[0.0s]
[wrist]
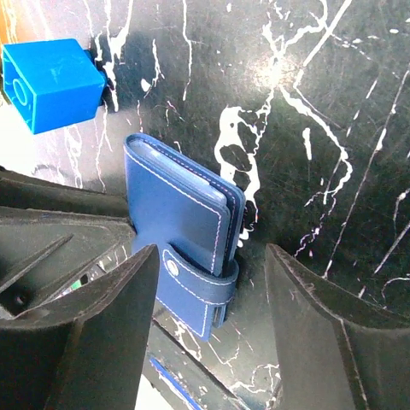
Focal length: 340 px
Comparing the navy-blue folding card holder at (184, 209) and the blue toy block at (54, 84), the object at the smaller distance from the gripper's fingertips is the navy-blue folding card holder.
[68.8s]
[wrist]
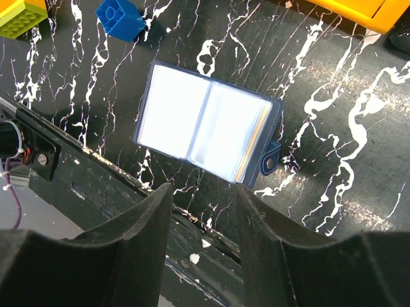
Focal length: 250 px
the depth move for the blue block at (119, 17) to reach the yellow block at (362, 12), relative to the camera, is closer
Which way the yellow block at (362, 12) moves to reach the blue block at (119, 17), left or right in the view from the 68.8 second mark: left.
